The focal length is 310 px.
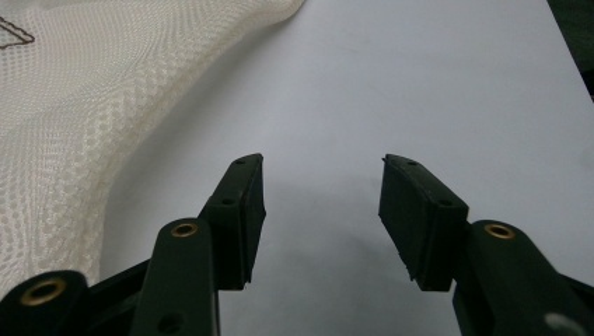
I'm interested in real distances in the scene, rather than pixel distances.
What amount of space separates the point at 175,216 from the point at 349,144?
3.45 inches

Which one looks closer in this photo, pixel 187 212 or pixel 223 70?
pixel 187 212

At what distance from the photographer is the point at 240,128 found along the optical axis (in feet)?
0.532

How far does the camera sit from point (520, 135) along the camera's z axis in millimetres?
150

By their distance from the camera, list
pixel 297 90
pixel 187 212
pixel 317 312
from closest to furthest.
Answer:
1. pixel 317 312
2. pixel 187 212
3. pixel 297 90

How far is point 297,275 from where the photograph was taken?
4.56 inches

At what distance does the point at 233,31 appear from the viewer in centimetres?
18.6

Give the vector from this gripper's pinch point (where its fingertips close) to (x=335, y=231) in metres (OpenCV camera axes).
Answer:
(0.007, 0.020, 0.013)

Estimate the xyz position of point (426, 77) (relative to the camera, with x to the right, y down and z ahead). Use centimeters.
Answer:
(7.6, -5.3, 17.7)

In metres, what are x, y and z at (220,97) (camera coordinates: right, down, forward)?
(-0.044, -0.041, 0.177)

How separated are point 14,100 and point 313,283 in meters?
0.211

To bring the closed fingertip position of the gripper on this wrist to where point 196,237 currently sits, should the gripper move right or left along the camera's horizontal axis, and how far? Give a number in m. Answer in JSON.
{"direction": "left", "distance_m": 0.030}

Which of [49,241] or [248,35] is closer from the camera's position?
[49,241]

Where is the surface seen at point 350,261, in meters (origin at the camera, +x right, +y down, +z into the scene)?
(0.021, 0.036, 0.118)

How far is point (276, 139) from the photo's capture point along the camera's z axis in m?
0.156

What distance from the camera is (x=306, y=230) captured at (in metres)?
0.127

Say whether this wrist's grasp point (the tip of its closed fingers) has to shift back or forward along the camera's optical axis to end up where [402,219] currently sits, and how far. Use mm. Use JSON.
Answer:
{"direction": "back", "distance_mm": 26}

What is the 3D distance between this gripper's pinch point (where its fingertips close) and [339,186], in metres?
0.027

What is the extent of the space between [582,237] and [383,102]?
0.102 m

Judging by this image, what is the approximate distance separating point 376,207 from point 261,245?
0.051 meters

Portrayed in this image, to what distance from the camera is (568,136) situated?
14.9cm

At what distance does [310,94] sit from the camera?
0.571 ft

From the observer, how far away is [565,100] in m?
0.163

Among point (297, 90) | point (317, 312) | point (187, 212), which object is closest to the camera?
point (317, 312)

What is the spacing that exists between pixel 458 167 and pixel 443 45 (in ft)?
0.321

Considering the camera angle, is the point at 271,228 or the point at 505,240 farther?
the point at 271,228
